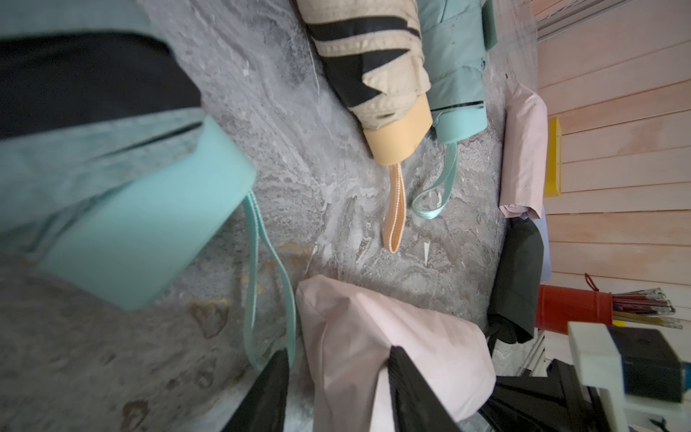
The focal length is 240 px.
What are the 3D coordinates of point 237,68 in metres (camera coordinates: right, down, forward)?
(-0.042, -0.059, 0.100)

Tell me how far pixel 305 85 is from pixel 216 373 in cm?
12.6

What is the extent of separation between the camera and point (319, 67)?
5.04 inches

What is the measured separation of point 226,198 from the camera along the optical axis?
72mm

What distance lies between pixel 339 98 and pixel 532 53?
639 mm

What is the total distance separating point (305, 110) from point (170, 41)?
0.056 m

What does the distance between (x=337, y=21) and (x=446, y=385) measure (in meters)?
0.178

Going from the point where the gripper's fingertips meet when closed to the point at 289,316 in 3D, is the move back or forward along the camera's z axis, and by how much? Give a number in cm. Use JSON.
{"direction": "forward", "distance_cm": 1.9}

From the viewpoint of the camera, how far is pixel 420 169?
19.9 centimetres

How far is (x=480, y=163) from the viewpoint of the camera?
0.295 meters

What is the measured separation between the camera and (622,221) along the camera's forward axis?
52.9 centimetres

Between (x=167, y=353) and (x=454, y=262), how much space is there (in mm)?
234

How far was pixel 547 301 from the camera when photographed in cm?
49.4

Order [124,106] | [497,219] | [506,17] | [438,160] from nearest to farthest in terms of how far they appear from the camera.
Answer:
[124,106] → [438,160] → [497,219] → [506,17]

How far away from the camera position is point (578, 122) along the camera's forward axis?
22.77 inches

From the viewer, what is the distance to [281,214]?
0.370 feet

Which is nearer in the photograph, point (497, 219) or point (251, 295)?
point (251, 295)

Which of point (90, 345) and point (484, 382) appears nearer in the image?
point (90, 345)

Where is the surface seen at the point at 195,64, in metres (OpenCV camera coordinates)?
(-0.053, -0.054, 0.090)

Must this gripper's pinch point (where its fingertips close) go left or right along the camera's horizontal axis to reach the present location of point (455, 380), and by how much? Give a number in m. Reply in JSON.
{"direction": "right", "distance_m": 0.067}

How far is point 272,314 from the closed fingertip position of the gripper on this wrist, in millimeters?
35

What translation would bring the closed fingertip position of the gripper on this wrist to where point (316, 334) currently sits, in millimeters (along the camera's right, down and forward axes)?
(-10, -2, 15)

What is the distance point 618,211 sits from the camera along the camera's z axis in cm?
53.3

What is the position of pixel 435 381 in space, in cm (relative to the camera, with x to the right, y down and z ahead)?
(5.1, 7.9, 12.7)

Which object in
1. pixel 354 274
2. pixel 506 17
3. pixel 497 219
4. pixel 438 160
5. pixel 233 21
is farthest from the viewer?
pixel 506 17

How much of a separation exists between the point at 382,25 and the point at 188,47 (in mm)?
78

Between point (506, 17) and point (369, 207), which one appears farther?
point (506, 17)
